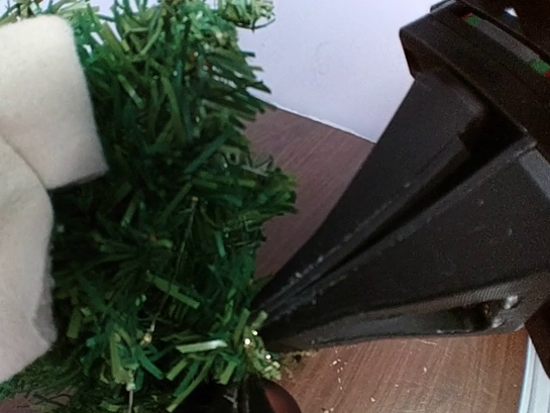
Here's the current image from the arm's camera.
Side of the beige felt bow seen at <1, 130> with respect to the end effector: left or right? Left.
vertical distance from gripper axis to the beige felt bow seen at <1, 130> (end-effector frame)? Up: 7.8 centimeters.
